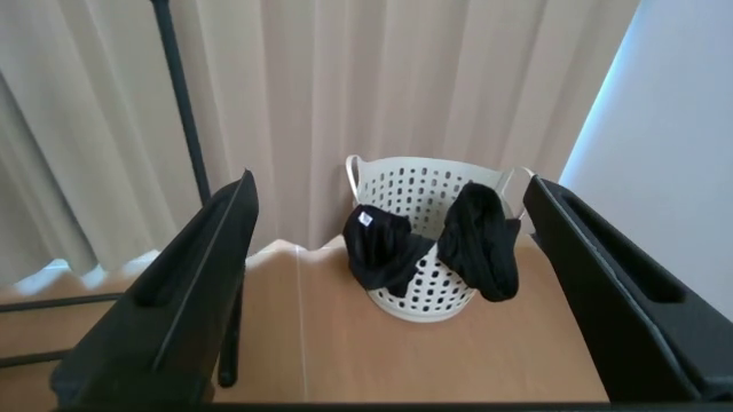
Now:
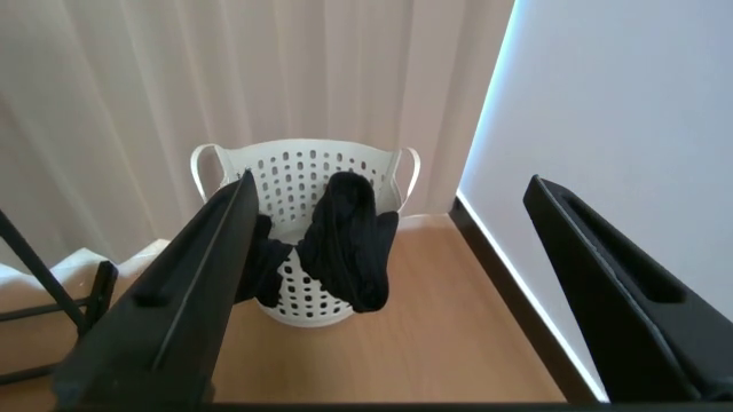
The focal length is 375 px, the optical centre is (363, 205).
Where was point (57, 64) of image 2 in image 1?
[249, 86]
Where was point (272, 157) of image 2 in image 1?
[390, 171]
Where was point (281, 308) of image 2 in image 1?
[402, 300]
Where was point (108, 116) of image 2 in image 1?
[270, 128]
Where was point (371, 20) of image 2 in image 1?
[496, 61]
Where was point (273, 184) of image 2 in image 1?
[387, 196]
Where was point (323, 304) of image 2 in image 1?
[440, 300]
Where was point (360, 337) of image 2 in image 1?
[463, 335]
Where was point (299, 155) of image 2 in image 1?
[412, 171]
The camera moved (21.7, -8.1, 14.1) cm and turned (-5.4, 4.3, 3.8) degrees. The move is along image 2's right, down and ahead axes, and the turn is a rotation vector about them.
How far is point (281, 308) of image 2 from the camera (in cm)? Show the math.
Same point in image 1: (402, 300)
Lens distortion: small
Corrected for the turn = (402, 300) rotated by (5.4, -4.3, -3.8) degrees = (378, 261)
Shift in x = 378 - 281 = 97 px
Pixels from centre = 378 - 363 = 15 px
Depth = (focal length * move right - pixels from centre * move ahead) / shift = (375 * 21.7 - 15 * 14.1) / 97 = (8137.5 - 211.5) / 97 = 7926 / 97 = 81.7 cm
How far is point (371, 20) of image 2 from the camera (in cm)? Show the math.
Same point in image 1: (496, 61)
Lens distortion: small
Corrected for the turn = (496, 61) rotated by (5.4, -4.3, -3.8) degrees = (459, 15)
Shift in x = 459 - 371 = 88 px
Pixels from centre = 459 - 363 = 96 px
Depth = (focal length * move right - pixels from centre * move ahead) / shift = (375 * 21.7 - 96 * 14.1) / 88 = (8137.5 - 1353.6) / 88 = 6783.9 / 88 = 77.1 cm
